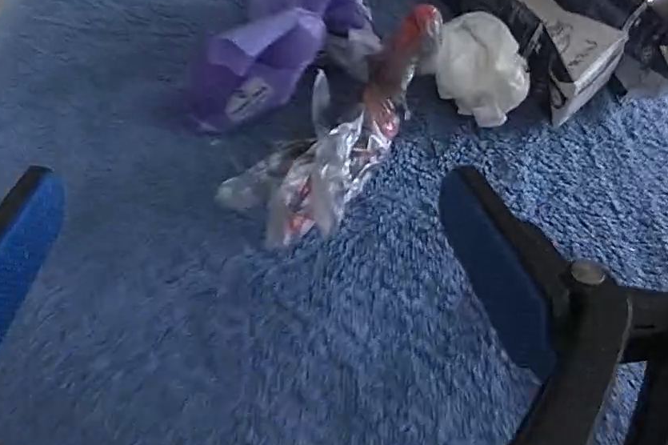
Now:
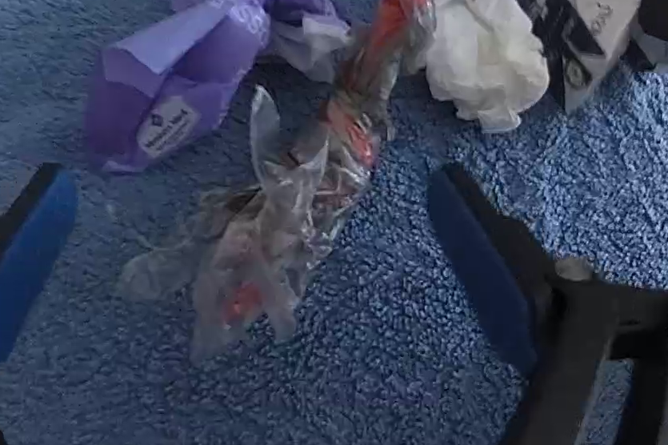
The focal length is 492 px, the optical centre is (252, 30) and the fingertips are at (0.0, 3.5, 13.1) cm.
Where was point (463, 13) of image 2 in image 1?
[465, 34]
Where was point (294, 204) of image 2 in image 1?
[339, 150]
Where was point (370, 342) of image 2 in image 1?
[385, 264]
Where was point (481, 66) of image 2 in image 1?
[476, 73]
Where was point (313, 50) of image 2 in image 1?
[354, 52]
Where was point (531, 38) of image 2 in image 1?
[517, 56]
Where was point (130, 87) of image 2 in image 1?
[226, 68]
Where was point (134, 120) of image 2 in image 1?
[226, 93]
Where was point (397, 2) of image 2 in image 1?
[414, 20]
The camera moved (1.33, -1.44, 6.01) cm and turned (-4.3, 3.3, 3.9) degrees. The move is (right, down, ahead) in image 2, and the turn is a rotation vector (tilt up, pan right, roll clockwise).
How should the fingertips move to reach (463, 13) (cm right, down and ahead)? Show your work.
In image 1: (465, 34)
Lens distortion: too large to triangulate
Estimated depth ≈ 16.3 cm
Right of the camera ≈ 7.5 cm
Down from the camera ≈ -0.6 cm
Offset = (right, down, depth) − fingertips = (7.5, -0.6, 16.3) − (0.0, 3.5, 13.1) = (7.5, -4.1, 3.2) cm
If I closed now, would that point be between the fingertips? no
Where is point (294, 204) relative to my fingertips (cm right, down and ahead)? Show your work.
In image 1: (339, 150)
Lens distortion: small
Without the rotation = (339, 150) rotated by (4.3, -3.3, -3.9) degrees = (315, 106)
Shift in y = 106 − 204 = -98 px
Pixels from centre = 106 − 30 = 76 px
Depth = (focal length × move down − pixels from centre × move ahead) ÷ shift = (492 × (-1.44) − 76 × 6.01) ÷ (-98) = (-708.48 − 456.76) ÷ (-98) = -1165.24 ÷ (-98) = 11.9 cm
Right of the camera ≈ 1.0 cm
Down from the camera ≈ 4.4 cm
Offset = (right, down, depth) − fingertips = (1.0, 4.4, 11.9) − (0.0, 3.5, 13.1) = (1.0, 0.9, -1.2) cm
If I closed now, would that point be between the fingertips? yes
